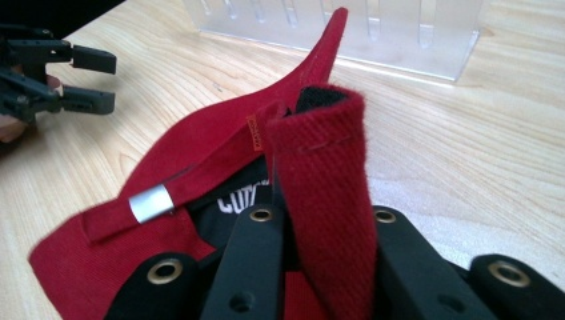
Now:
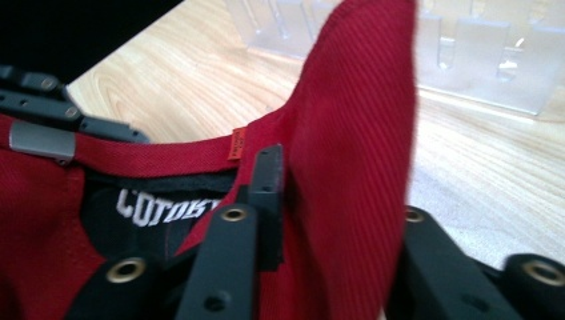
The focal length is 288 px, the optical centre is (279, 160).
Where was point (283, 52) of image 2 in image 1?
[233, 35]
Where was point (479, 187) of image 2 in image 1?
[404, 143]
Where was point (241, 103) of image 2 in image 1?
[189, 80]
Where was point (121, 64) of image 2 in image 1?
hidden
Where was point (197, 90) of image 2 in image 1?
[147, 70]
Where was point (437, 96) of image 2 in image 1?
[372, 68]
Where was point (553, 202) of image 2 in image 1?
[466, 151]
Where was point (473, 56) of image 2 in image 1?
[397, 25]
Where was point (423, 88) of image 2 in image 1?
[358, 61]
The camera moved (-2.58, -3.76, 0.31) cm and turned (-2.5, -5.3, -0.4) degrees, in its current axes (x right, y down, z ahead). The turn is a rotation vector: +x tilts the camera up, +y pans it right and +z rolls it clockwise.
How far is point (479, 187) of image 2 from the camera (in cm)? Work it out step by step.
Match in image 1: (404, 143)
Lens distortion: small
Corrected for the turn = (404, 143) rotated by (2.5, 5.3, 0.4) degrees = (438, 130)
Shift in y = 130 − 187 = -57 px
Pixels from centre = 130 − 160 = -30 px
Depth = (focal length × move down − pixels from centre × move ahead) / shift = (288 × (-3.76) − (-30) × 0.31) / (-57) = (-1082.88 − (-9.3)) / (-57) = -1073.58 / (-57) = 18.8 cm
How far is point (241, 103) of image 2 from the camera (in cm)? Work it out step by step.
Match in image 1: (189, 80)
Lens distortion: small
Corrected for the turn = (189, 80) rotated by (2.5, 5.3, 0.4) degrees = (217, 68)
Shift in y = 68 − 103 = -35 px
Pixels from centre = 68 − 160 = -92 px
Depth = (focal length × move down − pixels from centre × move ahead) / shift = (288 × (-3.76) − (-92) × 0.31) / (-35) = (-1082.88 − (-28.52)) / (-35) = -1054.36 / (-35) = 30.1 cm
